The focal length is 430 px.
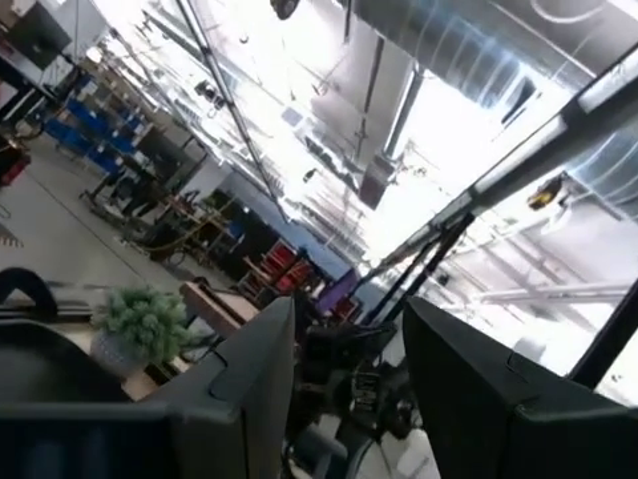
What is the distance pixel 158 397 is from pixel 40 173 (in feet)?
20.181

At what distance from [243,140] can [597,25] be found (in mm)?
4385

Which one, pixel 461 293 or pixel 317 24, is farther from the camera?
pixel 461 293

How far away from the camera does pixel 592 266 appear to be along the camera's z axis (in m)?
4.019

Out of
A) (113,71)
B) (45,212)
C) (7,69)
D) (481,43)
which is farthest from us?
(113,71)

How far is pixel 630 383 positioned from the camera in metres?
3.985

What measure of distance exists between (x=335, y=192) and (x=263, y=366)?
5804 mm

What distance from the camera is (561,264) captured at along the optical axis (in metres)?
4.328

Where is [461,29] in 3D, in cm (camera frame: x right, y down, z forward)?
(80.0, -117.3, 241.2)

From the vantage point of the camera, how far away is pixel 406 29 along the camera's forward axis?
265.1 cm

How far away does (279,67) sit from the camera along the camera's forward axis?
496.6 centimetres

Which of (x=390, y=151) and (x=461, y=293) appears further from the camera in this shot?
(x=461, y=293)

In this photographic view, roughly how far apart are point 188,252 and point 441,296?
3.406 meters

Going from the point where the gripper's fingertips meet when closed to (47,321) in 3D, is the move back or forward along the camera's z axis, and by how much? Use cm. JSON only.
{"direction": "forward", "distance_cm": 52.3}

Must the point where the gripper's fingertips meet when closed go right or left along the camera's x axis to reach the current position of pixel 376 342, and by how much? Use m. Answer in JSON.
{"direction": "right", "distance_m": 0.086}

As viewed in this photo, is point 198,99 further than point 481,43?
Yes

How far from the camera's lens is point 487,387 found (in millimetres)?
66

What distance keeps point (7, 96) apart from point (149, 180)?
2048 millimetres

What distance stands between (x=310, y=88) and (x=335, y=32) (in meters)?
1.142

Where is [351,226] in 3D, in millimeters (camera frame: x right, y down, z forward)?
(438, -170, 5846)

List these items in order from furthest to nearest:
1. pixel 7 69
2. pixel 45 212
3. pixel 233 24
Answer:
pixel 233 24 → pixel 45 212 → pixel 7 69

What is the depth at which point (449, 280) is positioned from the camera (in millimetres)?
5690

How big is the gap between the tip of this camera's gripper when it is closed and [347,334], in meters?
0.613

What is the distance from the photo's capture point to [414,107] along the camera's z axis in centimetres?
394.3

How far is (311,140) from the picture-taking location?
553.1 centimetres

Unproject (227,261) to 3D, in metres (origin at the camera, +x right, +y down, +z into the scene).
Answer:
(-1.202, 0.290, 5.668)

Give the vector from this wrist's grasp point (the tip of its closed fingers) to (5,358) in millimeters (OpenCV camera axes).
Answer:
(-380, 121, 391)
